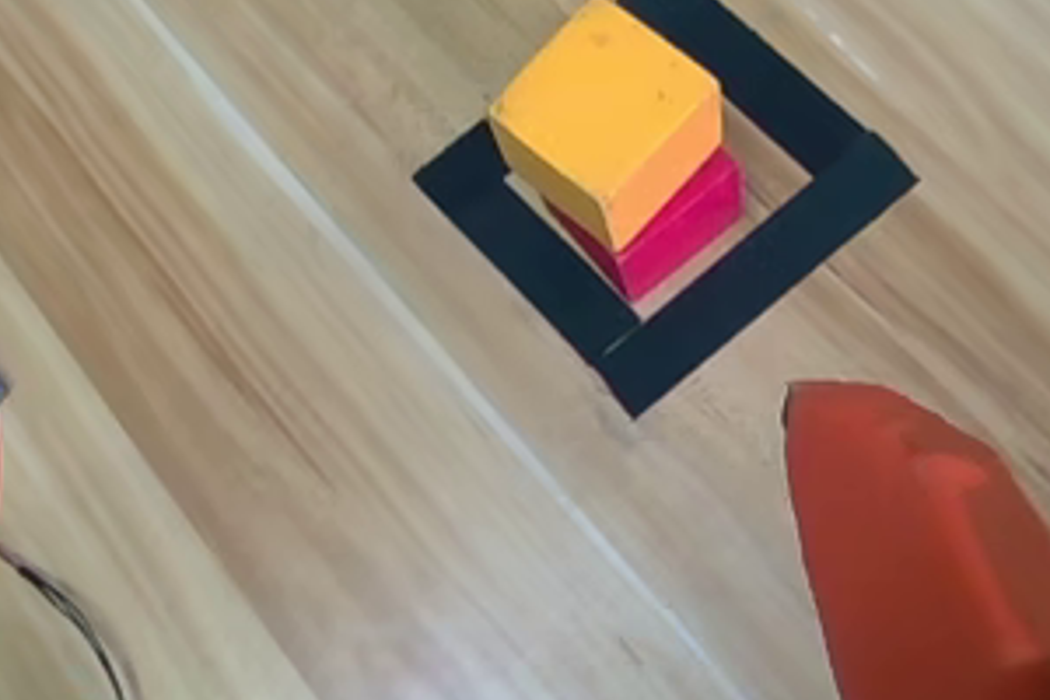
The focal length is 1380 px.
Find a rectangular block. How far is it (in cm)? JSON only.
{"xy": [701, 215], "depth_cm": 36.3}
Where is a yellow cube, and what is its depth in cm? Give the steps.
Location: (607, 120)
Edges: (539, 57), (680, 183)
Apparent size = √((680 - 539)² + (183 - 57)²) = 189 px
Physical size ≈ 4.6 cm
Distance = focal length × physical size / apparent size = 1380 × 4.6 / 189 = 33.6 cm
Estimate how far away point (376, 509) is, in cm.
39.8
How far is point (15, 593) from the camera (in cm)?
42.5
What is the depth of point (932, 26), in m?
0.386
